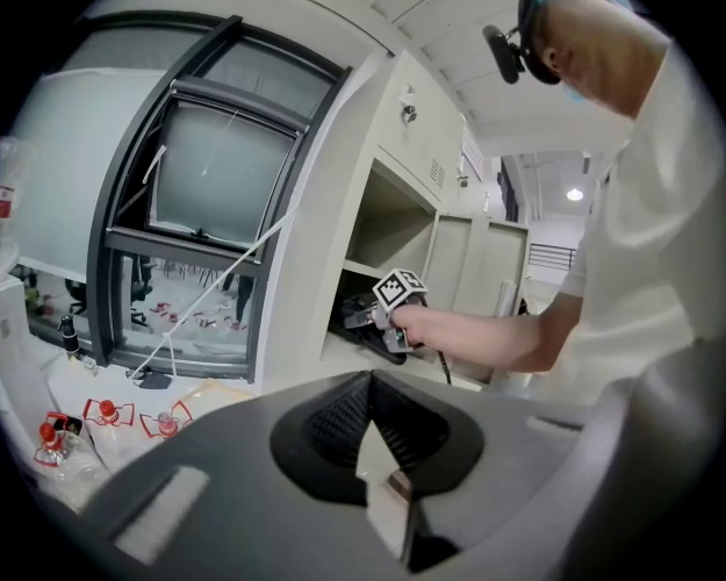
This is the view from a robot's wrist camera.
Seen from the camera, the umbrella located at column 378, row 345 lies at a depth of 39.1 cm.
Of the pair the surface at column 374, row 280 and the locker located at column 325, row 223, the one farther out is the surface at column 374, row 280.
The depth of the surface at column 493, row 145 is 112.4 cm.
Measured point to point, the umbrella located at column 378, row 345 and the locker located at column 325, row 223 are 29.0 cm apart.
The depth of the surface at column 505, row 160 is 281.1 cm.
In camera coordinates, the surface at column 320, row 335 has a depth of 31.4 cm.
Along the optical axis, the surface at column 400, row 266 lies beyond the surface at column 351, row 316 by 14.1 cm.
